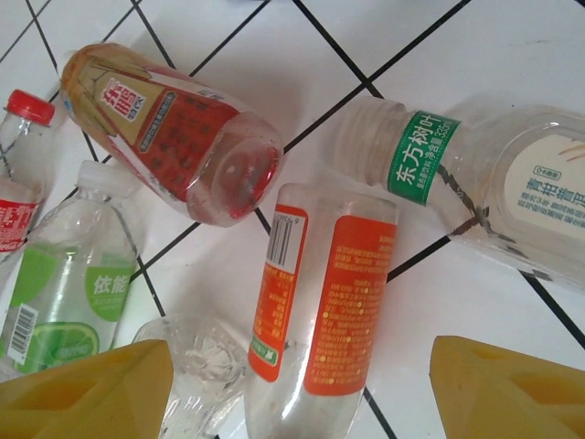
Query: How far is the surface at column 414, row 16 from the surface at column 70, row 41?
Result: The distance is about 30.9 cm.
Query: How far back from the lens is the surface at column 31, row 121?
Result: That's 28.7 cm.
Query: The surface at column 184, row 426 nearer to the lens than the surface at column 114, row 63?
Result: Yes.
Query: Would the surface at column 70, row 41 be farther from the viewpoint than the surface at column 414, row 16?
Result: Yes.
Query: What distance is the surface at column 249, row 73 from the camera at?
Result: 24.7 cm from the camera.
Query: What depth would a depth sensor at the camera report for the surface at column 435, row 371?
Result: It's about 9.0 cm away.
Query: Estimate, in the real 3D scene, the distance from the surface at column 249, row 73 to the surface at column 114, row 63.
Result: I'd say 8.4 cm.
